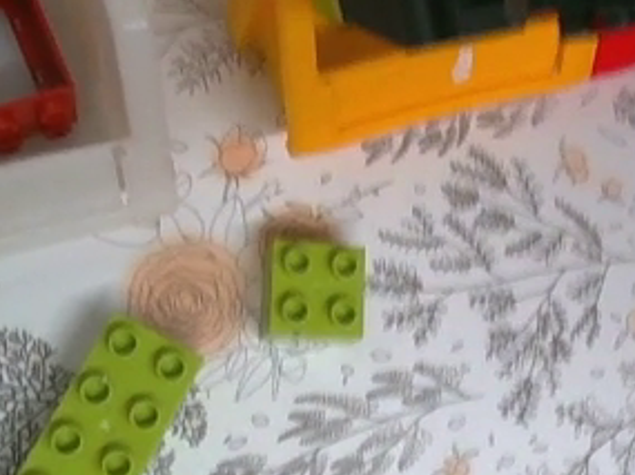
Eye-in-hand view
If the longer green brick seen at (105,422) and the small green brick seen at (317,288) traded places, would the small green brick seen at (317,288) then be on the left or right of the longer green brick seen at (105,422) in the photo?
left
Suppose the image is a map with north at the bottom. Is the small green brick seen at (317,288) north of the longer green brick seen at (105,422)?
no
